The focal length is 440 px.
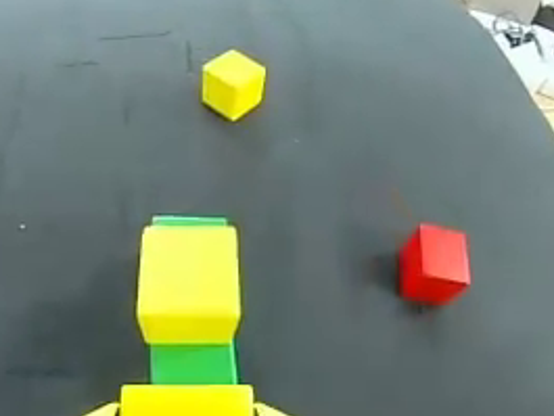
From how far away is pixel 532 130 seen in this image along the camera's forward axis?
14.20 inches

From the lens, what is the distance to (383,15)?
41.8 centimetres

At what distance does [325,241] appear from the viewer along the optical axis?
0.831 ft

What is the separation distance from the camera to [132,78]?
0.306 m

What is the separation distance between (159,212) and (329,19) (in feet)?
0.865

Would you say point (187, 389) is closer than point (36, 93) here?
Yes

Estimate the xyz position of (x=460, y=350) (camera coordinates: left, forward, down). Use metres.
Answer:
(-0.109, 0.230, 0.078)

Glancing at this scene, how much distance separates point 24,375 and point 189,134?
0.179 meters

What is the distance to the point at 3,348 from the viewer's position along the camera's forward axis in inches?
7.20

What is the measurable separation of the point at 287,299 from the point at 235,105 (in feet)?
0.428

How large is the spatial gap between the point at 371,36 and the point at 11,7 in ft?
1.161

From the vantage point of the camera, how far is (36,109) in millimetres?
276

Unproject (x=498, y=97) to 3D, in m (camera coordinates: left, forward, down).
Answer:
(-0.217, 0.377, -0.107)

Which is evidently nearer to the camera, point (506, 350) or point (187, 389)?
point (187, 389)

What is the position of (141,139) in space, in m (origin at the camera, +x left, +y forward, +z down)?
(0.087, 0.274, -0.046)

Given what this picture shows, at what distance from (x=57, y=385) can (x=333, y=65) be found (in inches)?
12.03

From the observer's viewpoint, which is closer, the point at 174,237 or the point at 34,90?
the point at 174,237

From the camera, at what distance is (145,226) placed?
238 mm

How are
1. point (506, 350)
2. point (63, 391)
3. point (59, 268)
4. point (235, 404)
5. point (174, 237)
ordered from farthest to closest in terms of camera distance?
point (506, 350) > point (59, 268) > point (63, 391) > point (174, 237) > point (235, 404)

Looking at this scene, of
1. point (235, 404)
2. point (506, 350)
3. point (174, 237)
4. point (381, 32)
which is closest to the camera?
point (235, 404)

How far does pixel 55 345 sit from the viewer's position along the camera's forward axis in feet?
0.625

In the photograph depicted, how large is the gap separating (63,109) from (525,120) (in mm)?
398

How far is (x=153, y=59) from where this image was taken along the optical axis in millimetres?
321
